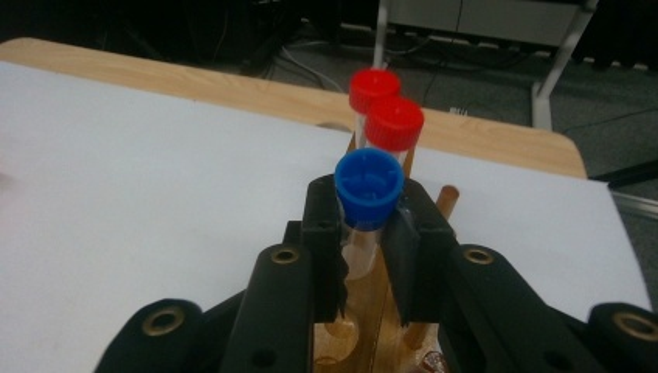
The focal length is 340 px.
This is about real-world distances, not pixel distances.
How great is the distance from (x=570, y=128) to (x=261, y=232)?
5.156 ft

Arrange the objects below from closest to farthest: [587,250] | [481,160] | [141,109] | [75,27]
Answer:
1. [587,250]
2. [481,160]
3. [141,109]
4. [75,27]

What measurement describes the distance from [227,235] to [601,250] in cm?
26.5

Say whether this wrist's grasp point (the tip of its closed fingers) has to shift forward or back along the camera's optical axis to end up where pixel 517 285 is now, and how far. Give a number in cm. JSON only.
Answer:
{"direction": "back", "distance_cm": 5.1}

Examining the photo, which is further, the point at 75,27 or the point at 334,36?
the point at 334,36

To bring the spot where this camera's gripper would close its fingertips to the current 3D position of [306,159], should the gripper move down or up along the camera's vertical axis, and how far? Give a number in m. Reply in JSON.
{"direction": "up", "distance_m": 0.030}

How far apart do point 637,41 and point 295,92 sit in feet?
6.468

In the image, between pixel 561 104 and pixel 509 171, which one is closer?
pixel 509 171

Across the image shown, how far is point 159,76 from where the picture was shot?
0.444 metres

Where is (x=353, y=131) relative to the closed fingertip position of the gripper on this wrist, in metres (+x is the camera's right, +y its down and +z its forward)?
(0.018, -0.065, 0.250)

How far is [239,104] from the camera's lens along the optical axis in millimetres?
399

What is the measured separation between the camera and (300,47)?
73.89 inches

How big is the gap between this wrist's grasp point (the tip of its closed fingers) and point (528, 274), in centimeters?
17.3

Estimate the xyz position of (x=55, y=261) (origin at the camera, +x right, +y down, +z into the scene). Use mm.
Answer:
(-187, 52, 229)

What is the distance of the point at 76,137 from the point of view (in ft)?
1.062

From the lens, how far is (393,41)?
190.7 centimetres

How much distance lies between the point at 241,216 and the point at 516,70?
1863mm

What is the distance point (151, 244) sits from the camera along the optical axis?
0.784 ft

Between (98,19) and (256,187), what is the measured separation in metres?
1.508

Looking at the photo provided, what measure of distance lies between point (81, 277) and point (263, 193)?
0.133m

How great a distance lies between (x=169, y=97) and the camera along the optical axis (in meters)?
0.373

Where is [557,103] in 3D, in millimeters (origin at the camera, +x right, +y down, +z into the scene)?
(1033, -372, 1507)

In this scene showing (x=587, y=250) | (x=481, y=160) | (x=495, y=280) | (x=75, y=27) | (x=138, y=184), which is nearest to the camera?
(x=495, y=280)

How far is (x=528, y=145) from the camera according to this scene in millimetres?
346

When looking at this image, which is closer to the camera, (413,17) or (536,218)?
(536,218)

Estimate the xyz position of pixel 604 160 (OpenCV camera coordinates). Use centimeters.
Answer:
(103.2, -9.4, 125.1)

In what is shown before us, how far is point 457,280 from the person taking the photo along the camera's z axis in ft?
0.219
